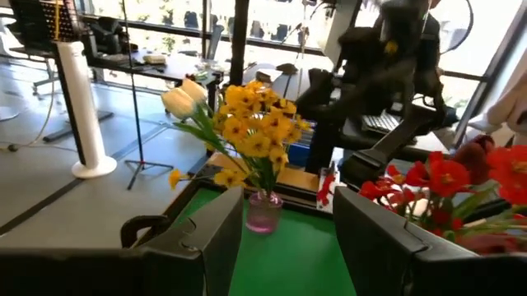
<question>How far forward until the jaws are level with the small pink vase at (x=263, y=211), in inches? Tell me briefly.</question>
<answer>Still 13.3 in.</answer>
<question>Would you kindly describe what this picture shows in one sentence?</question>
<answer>A gripper's dark jaws frame a vase of flowers on a green surface, with more blooms at the right and a bright room with large windows and equipment behind.</answer>
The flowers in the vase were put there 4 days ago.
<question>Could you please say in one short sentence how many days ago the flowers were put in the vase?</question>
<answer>The flowers were put in the vase 4 days ago.</answer>
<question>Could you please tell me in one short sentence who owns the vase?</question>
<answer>I'm afraid the photo can't tell me who owns the vase.</answer>
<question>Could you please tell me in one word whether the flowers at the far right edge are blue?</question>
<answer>Red.</answer>
